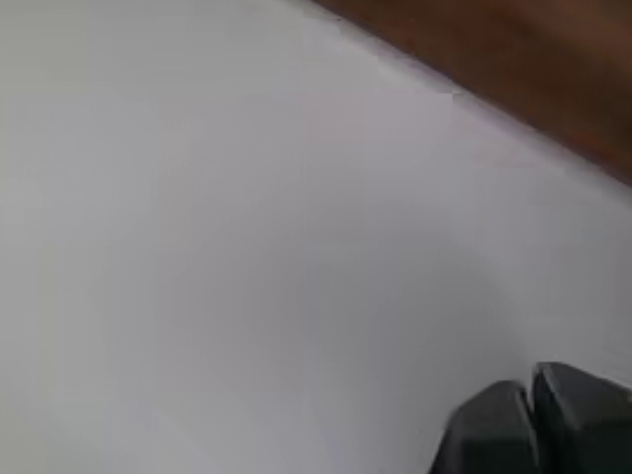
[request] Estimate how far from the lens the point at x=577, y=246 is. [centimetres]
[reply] approx. 12.1 centimetres
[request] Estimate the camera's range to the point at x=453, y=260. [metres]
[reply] approx. 0.121 metres
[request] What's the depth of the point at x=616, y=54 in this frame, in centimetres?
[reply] approx. 13.1 centimetres
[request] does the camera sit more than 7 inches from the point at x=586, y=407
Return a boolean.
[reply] false
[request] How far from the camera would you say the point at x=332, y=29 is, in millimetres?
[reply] approx. 144 millimetres
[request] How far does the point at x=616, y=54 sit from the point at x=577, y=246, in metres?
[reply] approx. 0.030 metres
